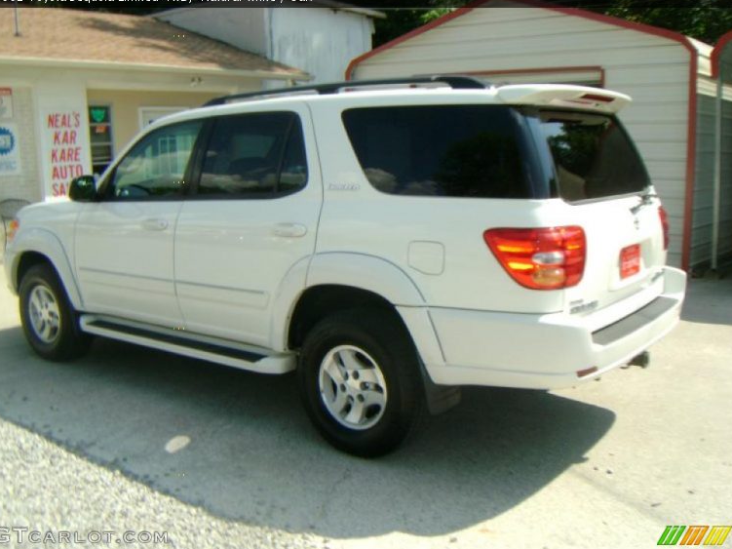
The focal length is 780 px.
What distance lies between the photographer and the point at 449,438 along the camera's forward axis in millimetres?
4747

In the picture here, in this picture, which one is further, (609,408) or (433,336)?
(609,408)

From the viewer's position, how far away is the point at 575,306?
3832 mm

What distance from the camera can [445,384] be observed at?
4023mm

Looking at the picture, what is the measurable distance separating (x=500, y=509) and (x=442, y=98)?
212 cm

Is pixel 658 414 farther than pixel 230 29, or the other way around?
pixel 230 29

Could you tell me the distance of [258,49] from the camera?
644 inches

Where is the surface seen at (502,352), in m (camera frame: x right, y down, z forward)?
(0.67, 0.38, 3.81)

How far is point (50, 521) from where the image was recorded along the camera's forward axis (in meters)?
3.68

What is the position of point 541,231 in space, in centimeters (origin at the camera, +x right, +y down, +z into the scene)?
(83, -20, 370)

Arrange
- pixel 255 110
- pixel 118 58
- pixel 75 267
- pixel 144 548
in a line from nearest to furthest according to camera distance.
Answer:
pixel 144 548, pixel 255 110, pixel 75 267, pixel 118 58

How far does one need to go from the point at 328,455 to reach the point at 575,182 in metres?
2.04

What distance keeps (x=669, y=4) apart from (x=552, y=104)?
65.6 feet

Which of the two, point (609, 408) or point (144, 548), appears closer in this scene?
point (144, 548)

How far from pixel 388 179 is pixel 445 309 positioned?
810mm

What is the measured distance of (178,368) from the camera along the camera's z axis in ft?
20.2

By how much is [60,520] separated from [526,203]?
8.79ft

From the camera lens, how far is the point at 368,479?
418 centimetres

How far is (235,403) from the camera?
17.6 ft

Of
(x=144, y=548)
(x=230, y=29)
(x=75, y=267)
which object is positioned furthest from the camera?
(x=230, y=29)

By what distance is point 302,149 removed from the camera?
15.2 ft

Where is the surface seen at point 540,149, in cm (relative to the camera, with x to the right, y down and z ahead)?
(86, -62, 387)

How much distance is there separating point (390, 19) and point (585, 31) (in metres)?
15.4
